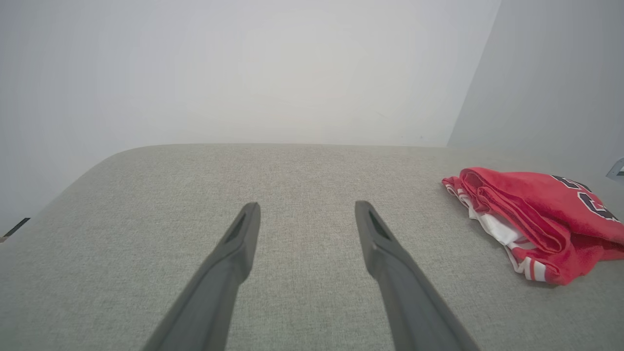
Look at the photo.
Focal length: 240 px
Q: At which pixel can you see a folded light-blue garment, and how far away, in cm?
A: No folded light-blue garment in this image
